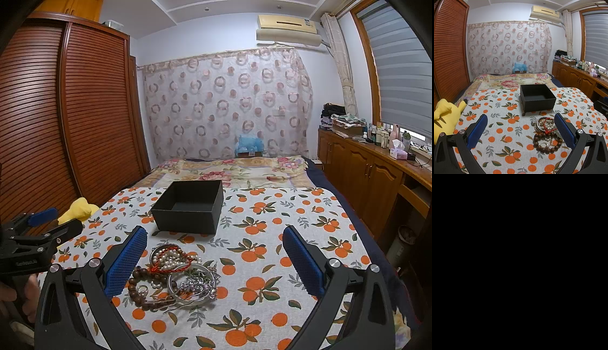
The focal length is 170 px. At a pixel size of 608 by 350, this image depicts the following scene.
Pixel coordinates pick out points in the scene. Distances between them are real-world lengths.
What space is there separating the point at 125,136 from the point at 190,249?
1.272 meters

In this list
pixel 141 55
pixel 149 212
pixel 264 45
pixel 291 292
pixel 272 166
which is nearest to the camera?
pixel 291 292

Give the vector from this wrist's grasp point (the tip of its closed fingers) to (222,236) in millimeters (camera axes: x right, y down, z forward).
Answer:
(13, 68, 179)

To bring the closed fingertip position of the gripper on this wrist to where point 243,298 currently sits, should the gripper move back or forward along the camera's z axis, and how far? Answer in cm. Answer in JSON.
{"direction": "forward", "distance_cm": 5.7}

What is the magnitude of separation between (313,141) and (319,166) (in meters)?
0.364

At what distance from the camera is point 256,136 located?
211.6cm

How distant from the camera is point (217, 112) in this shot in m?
2.063

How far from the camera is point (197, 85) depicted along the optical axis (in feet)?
6.349

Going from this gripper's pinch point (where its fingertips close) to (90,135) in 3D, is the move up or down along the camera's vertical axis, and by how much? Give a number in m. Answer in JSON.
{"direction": "up", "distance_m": 0.339}

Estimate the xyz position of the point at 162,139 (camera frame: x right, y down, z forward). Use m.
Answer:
(-0.773, -0.619, 2.315)

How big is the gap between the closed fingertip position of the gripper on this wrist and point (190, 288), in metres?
0.147

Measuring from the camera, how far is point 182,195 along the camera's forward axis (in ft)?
1.395

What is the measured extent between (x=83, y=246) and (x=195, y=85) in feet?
7.191

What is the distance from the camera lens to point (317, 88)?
1654mm

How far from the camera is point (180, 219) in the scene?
0.309m

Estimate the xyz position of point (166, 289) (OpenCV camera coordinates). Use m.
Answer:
(-0.075, 0.165, 0.208)

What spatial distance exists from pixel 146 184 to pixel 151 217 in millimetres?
845

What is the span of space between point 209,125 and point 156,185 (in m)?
1.305

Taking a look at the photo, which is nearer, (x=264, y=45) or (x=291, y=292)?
(x=291, y=292)

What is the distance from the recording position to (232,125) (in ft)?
6.928

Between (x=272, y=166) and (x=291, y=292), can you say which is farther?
(x=272, y=166)

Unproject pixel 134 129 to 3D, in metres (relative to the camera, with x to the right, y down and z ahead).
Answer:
(-0.720, -0.463, 1.307)

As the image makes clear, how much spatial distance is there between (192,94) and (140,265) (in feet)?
7.191

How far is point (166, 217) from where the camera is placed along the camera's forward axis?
31.3 cm

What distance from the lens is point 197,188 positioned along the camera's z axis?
41.4 centimetres

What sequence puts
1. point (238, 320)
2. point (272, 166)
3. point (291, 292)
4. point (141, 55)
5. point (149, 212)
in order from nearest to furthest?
point (238, 320), point (291, 292), point (149, 212), point (272, 166), point (141, 55)

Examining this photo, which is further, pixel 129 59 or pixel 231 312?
pixel 129 59
